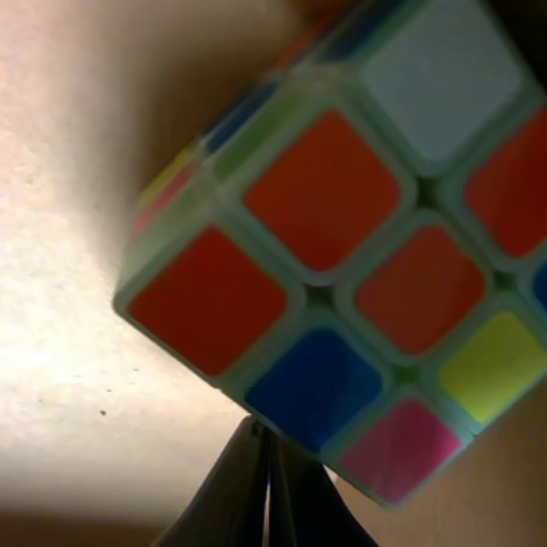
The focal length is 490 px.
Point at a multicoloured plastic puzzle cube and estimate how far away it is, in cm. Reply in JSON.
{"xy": [385, 251], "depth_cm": 6.6}
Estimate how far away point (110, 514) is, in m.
0.140
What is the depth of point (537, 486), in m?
0.087
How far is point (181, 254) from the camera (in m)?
0.066
